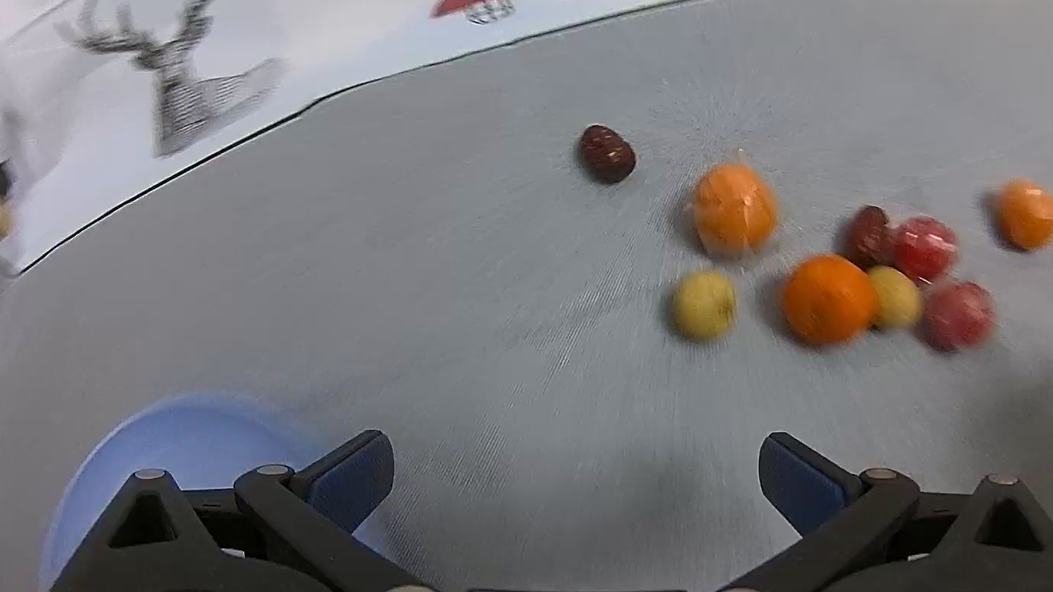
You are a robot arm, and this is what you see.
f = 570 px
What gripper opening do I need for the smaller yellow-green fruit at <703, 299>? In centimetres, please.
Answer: 2.5 cm
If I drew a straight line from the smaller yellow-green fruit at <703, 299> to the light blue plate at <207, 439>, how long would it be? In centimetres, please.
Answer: 21.0 cm
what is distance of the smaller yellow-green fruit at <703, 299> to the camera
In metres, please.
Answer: 0.210 m
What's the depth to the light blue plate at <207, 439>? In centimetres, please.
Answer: 19.1 cm
